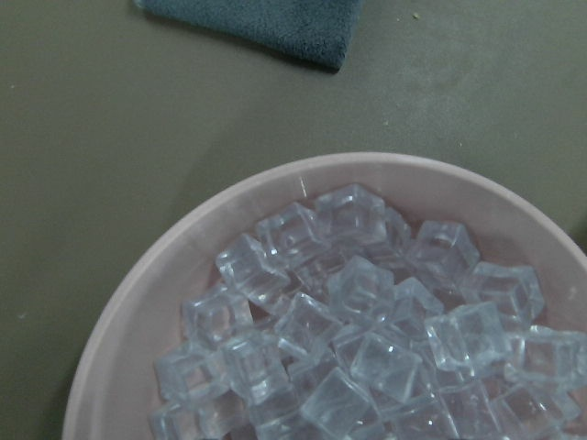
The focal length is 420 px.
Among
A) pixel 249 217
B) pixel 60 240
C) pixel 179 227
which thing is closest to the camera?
pixel 179 227

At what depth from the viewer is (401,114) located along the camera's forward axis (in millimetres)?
251

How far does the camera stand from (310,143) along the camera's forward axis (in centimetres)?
24.6

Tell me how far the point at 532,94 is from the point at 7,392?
0.344m

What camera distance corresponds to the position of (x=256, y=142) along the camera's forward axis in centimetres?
24.3

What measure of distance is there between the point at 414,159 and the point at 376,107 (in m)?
0.110

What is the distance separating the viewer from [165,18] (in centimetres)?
24.3

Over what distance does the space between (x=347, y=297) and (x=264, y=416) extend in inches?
2.50

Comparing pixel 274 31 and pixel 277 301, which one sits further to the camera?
pixel 274 31

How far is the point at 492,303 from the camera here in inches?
6.89

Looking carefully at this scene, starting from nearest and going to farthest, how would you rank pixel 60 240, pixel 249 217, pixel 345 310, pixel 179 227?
pixel 179 227 < pixel 249 217 < pixel 345 310 < pixel 60 240

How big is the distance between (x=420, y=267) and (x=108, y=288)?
164 millimetres

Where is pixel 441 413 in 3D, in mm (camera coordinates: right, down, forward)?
(63, 84, 183)

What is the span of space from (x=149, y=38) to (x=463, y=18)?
187 millimetres

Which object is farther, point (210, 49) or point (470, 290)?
point (210, 49)

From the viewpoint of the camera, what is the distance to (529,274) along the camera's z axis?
170 millimetres

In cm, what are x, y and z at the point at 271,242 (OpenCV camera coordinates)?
(-1.0, 1.0, 18.1)

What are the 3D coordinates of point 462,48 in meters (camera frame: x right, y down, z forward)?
(0.102, -0.104, 0.257)

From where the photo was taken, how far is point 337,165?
148mm

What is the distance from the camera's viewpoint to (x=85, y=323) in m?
0.230

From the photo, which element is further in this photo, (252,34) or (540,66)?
(540,66)

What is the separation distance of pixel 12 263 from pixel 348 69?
21.7cm

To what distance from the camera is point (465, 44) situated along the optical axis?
0.844ft
